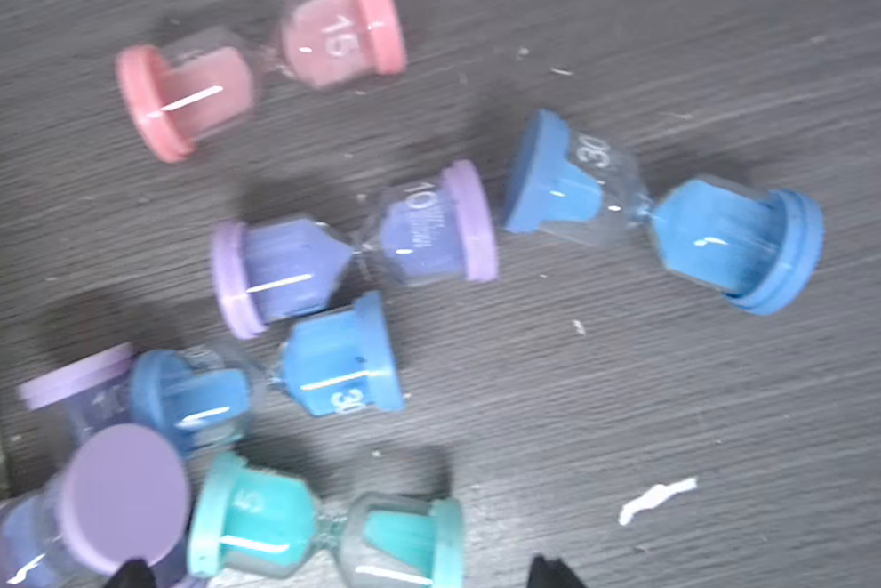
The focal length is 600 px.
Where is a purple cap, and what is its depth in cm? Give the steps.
Position in the image: (463, 185)
Edges: (456, 160), (487, 280)
Size in the image = sqrt((487 - 456)^2 + (280 - 160)^2) = 124 px
True size: about 4.3 cm
Depth = focal length * true size / size in the image = 600 * 4.3 / 124 = 20.8 cm
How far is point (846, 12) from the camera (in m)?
0.24
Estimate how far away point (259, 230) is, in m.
0.23
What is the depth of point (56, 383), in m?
0.23
